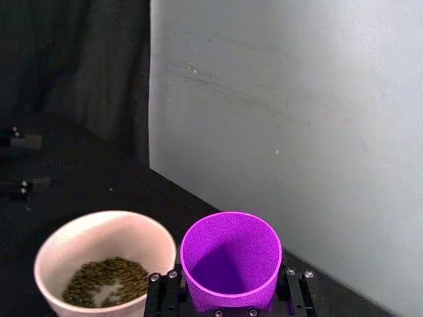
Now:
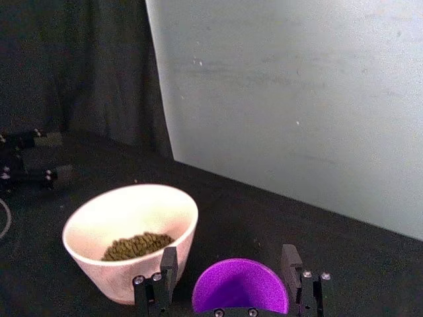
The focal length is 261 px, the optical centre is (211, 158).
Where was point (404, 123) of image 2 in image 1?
[371, 175]
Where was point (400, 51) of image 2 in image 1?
[381, 111]
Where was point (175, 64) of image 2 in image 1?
[168, 65]
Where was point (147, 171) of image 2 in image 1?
[123, 179]
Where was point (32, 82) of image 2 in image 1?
[9, 53]
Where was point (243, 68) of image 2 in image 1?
[236, 87]
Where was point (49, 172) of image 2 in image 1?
[24, 183]
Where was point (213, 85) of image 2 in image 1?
[203, 96]
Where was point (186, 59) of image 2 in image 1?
[180, 62]
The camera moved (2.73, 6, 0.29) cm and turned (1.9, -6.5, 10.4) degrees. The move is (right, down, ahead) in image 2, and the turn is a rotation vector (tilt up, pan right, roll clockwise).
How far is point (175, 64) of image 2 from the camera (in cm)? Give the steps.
Match in image 1: (168, 65)
Lens distortion: small
Corrected for the turn = (168, 65) rotated by (-1.9, 6.5, -10.4) degrees = (183, 82)
Disparity in y = 82 − 64 = 18 px
Pixels from centre = 82 − 158 = -76 px
Depth = (focal length × move down − pixels from centre × move ahead) ÷ disparity = (261 × 6 − (-76) × 0.29) ÷ 18 = (1566 − (-22.04)) ÷ 18 = 1588.04 ÷ 18 = 88.2 cm
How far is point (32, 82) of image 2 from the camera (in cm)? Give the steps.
Match in image 1: (9, 53)
Lens distortion: small
Corrected for the turn = (9, 53) rotated by (-1.9, 6.5, -10.4) degrees = (41, 103)
Disparity in y = 103 − 82 = 21 px
Pixels from centre = 103 − 158 = -55 px
Depth = (focal length × move down − pixels from centre × move ahead) ÷ disparity = (261 × 6 − (-55) × 0.29) ÷ 21 = (1566 − (-15.95)) ÷ 21 = 1581.95 ÷ 21 = 75.3 cm
